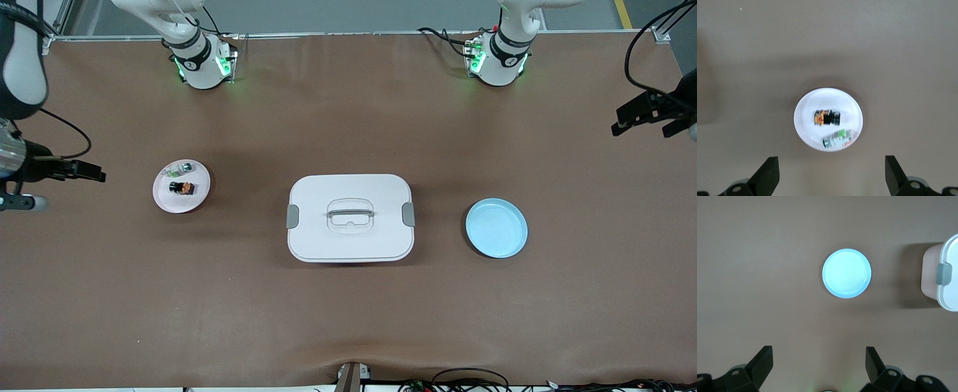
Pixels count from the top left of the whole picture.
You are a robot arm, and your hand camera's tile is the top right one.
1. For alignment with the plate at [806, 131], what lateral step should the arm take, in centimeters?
Maybe 9.1 cm left.
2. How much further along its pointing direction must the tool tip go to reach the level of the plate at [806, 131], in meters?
Approximately 0.332 m.
